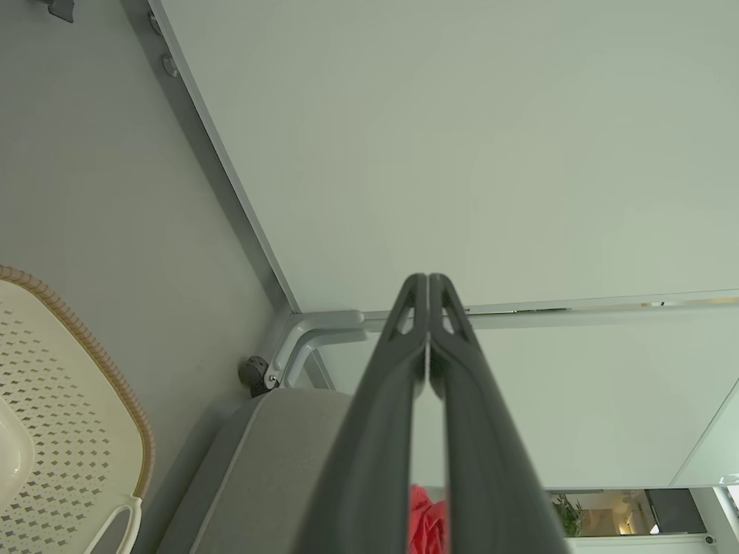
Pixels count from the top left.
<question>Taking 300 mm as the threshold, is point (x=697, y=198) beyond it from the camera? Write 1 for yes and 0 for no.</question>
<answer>1</answer>
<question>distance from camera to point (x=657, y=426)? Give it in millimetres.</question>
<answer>1061 mm</answer>
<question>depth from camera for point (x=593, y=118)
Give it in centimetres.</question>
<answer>55.9 cm</answer>
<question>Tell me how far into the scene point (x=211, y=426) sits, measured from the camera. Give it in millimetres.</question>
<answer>758 mm</answer>
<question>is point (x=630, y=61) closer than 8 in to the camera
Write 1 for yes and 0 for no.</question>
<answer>0</answer>
